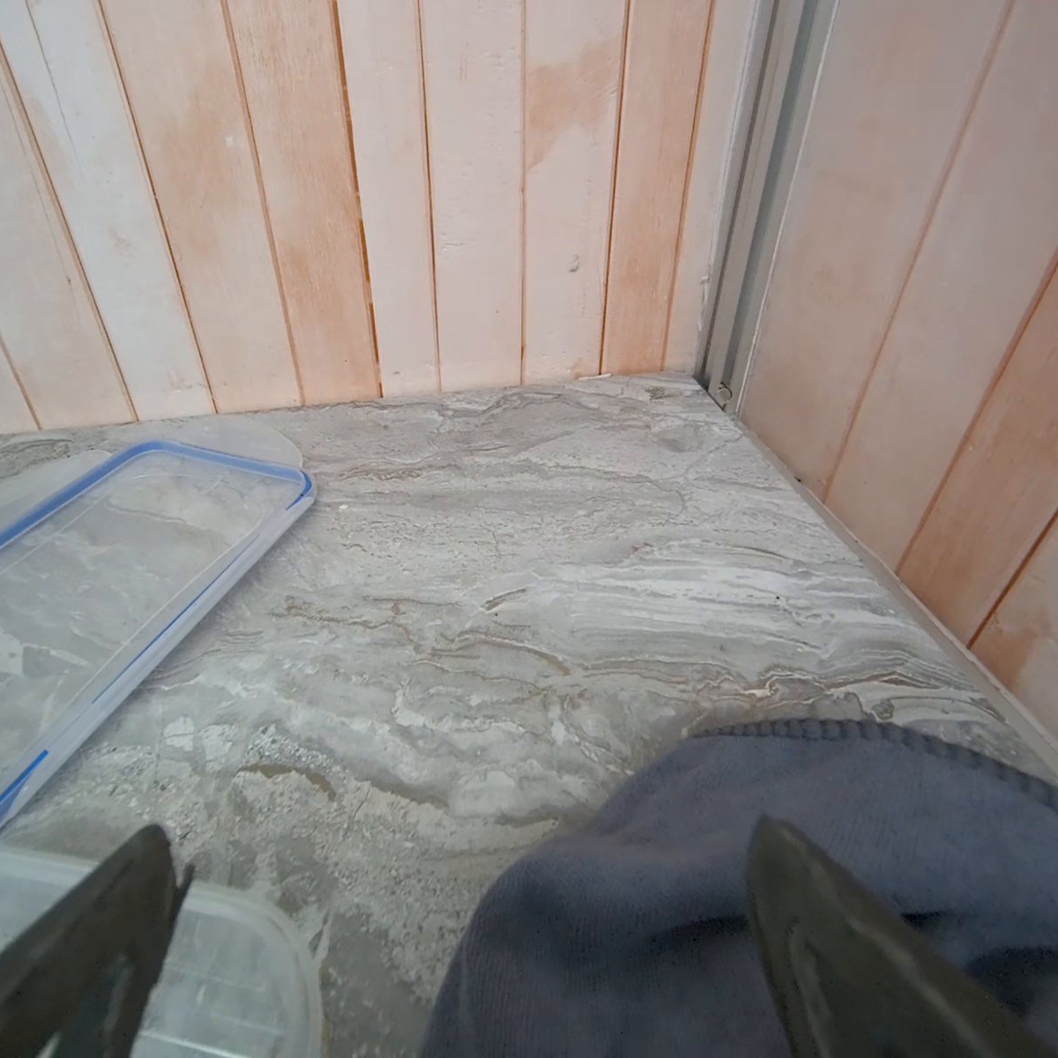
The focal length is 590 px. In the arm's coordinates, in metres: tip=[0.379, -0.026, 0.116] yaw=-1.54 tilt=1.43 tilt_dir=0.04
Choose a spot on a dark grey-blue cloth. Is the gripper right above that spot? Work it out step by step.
Dark grey-blue cloth: pixel (606, 953)
Spot straight below the gripper: (490, 1017)
Gap right in the picture ≈ 0.027 m
Gap up in the picture ≈ 0.010 m
Picture right, in the arm's axes = (cos(yaw), sin(yaw)) = (cos(-1.54), sin(-1.54)) = (0.031, -1.000)
Picture up, in the arm's axes = (-sin(yaw), cos(yaw)) = (1.000, 0.031)
Move = gap right × picture right + gap up × picture up = 0.027 × (0.031, -1.000) + 0.010 × (1.000, 0.031) = (0.011, -0.027) m
New position = tip + move = (0.379, -0.026) + (0.011, -0.027) = (0.390, -0.053) m
Distance to move = √(0.011² + (-0.027)²) = 0.029 m
Lined up (within 0.02 m)? 0.029 ≥ 0.02, so no
